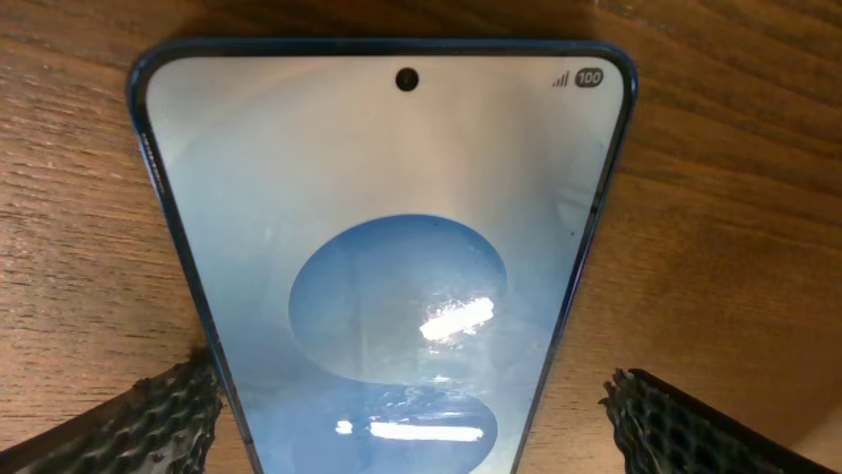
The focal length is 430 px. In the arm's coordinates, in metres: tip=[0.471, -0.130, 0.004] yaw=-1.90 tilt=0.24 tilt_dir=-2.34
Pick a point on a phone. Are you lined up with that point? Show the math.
Phone: pixel (382, 169)
Where the gripper would land: (411, 362)
Offset right in the image: about -0.005 m
Offset up in the image: about 0.050 m
Image right, in the arm's axes = (cos(yaw), sin(yaw)) = (cos(-1.90), sin(-1.90)) = (-0.323, -0.946)
Image up, in the arm's axes = (-sin(yaw), cos(yaw)) = (0.946, -0.323)
Move = offset right * image right + offset up * image up = -0.005 * (-0.323, -0.946) + 0.050 * (0.946, -0.323) = (0.049, -0.011) m
Goal = tip + move = (0.471, -0.130) + (0.049, -0.011) = (0.520, -0.141) m
Distance to move = sqrt(0.049^2 + (-0.011)^2) = 0.050 m
Lined up (within 0.02 m)? 0.050 >= 0.02, so no
